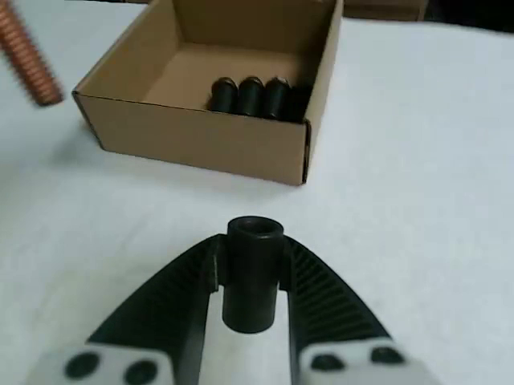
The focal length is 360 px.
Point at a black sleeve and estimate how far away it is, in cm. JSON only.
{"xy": [253, 272], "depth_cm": 12.6}
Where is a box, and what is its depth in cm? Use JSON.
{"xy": [201, 136], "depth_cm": 23.3}
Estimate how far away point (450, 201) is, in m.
0.236
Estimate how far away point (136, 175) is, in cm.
26.0
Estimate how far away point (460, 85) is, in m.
0.309
